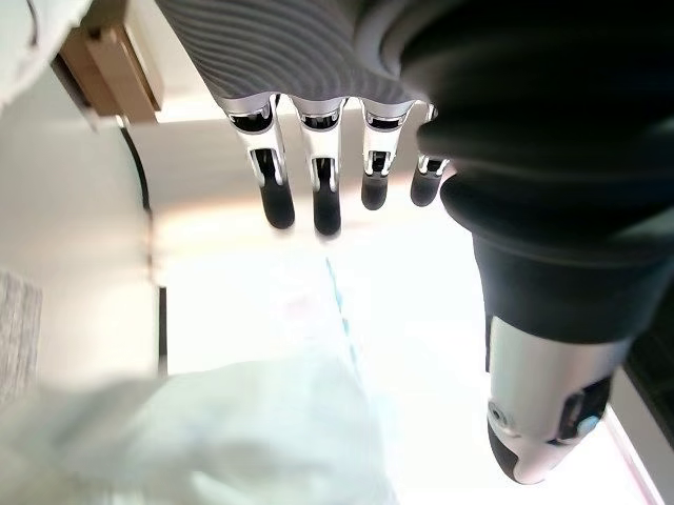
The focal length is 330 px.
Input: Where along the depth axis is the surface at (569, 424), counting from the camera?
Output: 7.8 centimetres
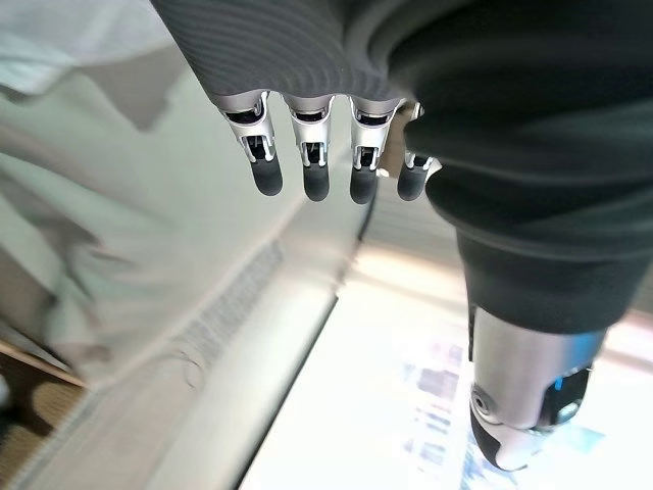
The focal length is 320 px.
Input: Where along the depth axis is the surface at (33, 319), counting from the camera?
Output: 39.3 centimetres
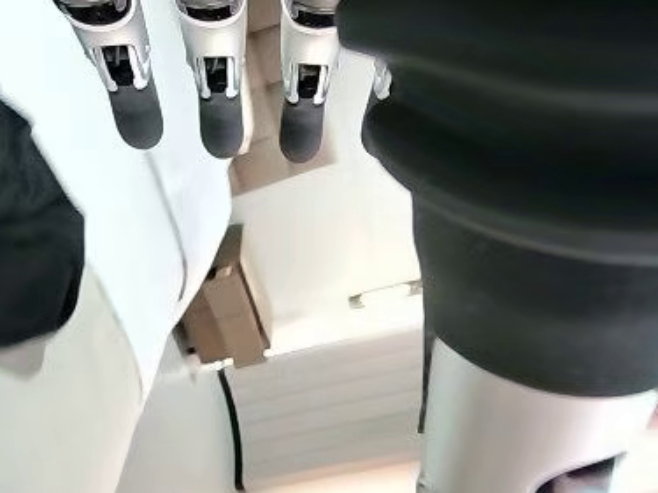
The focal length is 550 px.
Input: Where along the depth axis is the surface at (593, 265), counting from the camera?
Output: 6.6 centimetres
